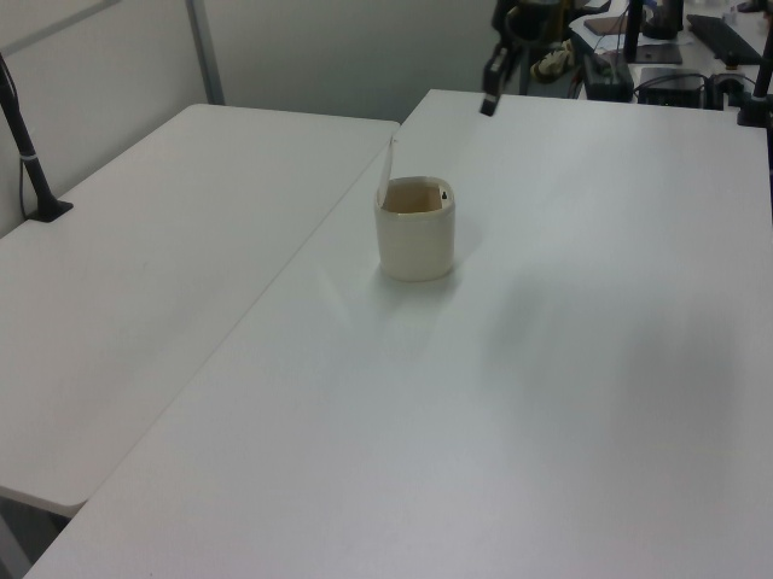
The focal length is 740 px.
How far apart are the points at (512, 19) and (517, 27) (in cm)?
1.2
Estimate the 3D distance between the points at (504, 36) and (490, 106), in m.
0.114
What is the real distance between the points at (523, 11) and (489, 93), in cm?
13.5
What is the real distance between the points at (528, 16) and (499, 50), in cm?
5.9
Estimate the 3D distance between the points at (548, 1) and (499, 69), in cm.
10.5
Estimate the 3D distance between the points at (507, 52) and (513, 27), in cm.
3.4
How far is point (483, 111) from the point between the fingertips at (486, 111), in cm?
0.7
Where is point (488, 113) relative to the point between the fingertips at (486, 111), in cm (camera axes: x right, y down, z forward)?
0.3, 0.5, -0.7
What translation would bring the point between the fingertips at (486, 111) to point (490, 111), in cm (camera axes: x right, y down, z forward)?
0.6, 0.3, -1.1
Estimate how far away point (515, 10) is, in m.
0.981
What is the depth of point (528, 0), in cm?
97.0
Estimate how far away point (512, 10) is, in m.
0.980
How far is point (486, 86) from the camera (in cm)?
105.6
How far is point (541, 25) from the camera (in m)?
0.996
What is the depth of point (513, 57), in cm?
103.0
